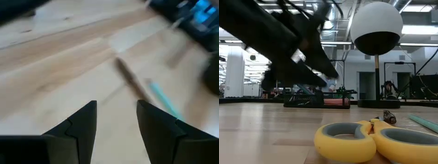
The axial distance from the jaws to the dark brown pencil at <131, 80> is 12.0cm.
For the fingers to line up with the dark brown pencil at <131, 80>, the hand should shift 3.1cm to the right.
